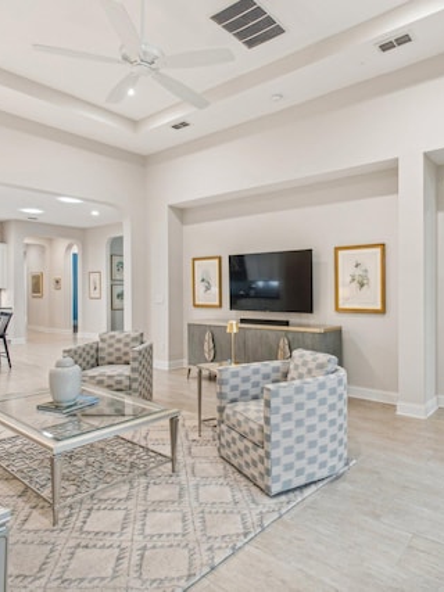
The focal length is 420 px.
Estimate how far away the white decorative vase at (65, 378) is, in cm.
303.7
